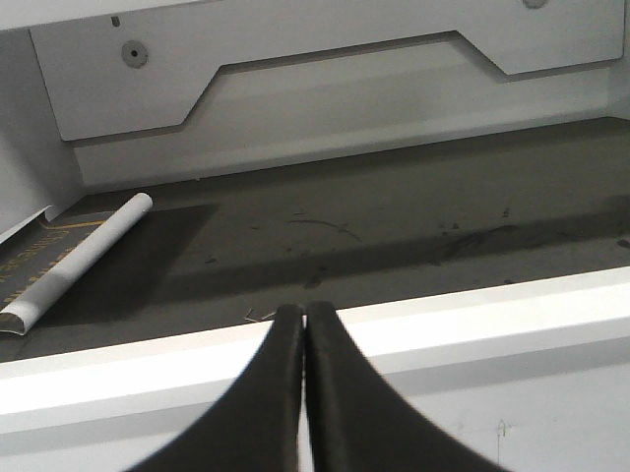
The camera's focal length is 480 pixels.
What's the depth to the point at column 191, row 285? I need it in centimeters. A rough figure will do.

56

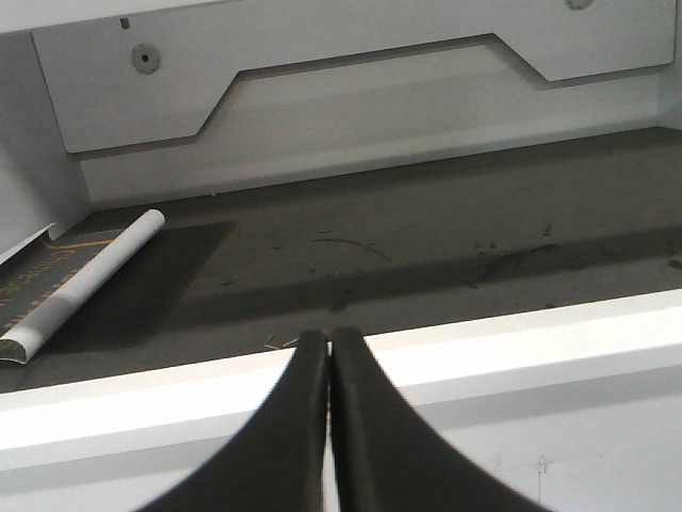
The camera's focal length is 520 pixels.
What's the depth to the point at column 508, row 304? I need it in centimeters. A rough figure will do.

49

